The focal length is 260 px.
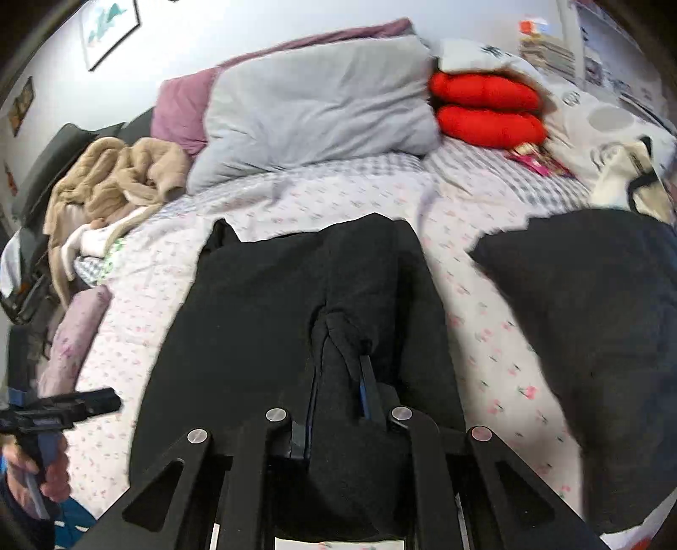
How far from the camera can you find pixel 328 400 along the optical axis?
8.9 centimetres

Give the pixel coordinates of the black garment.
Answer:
(270, 304)

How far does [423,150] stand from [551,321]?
659 mm

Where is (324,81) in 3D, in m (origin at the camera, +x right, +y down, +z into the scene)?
(-0.049, -0.673, 0.611)

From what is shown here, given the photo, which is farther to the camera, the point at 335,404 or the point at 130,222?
the point at 130,222

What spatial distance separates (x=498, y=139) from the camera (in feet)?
1.814

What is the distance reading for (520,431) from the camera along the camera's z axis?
0.175 metres

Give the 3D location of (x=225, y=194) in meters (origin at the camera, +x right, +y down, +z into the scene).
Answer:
(-0.274, -0.246, 0.552)

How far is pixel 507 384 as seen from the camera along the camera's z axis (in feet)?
0.687

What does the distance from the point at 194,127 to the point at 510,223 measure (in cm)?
111.2

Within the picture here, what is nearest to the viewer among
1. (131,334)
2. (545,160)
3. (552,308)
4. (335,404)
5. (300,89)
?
(335,404)

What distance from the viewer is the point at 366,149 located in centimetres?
63.8

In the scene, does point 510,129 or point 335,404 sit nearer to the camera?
point 335,404

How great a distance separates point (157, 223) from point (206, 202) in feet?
0.550

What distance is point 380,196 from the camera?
0.469 metres

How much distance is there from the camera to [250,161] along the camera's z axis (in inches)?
25.97

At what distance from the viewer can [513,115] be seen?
517 mm

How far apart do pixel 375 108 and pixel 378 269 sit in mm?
701
